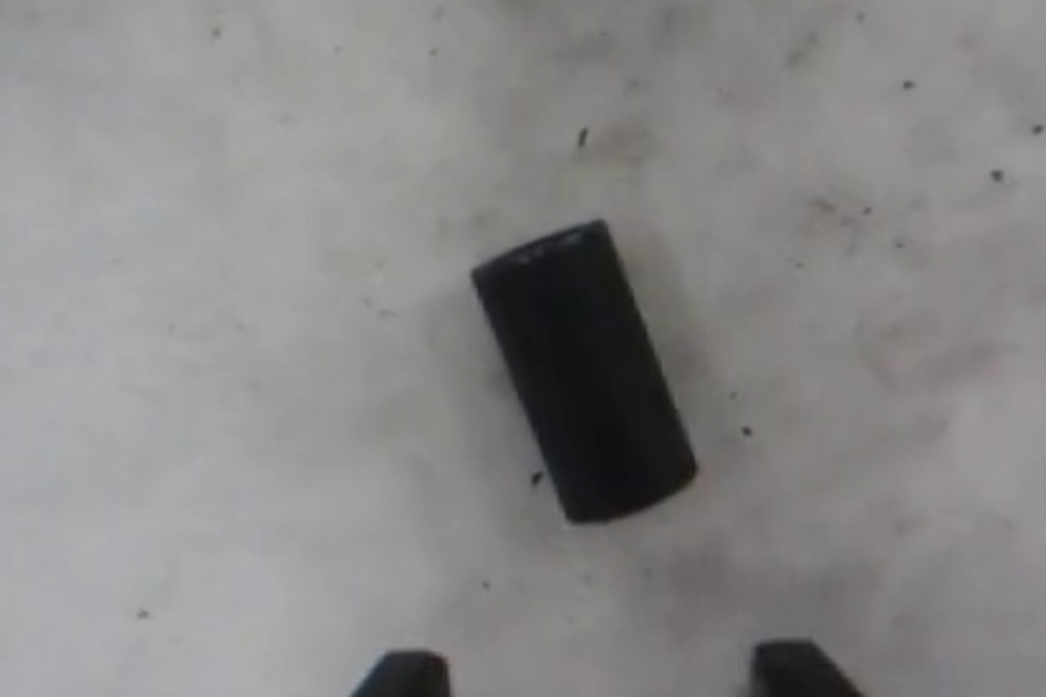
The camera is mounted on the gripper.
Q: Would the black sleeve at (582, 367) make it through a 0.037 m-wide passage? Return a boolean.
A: True
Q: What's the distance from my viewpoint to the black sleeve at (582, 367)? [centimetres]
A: 14.6 cm
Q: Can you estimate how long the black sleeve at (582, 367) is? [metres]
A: 0.035 m
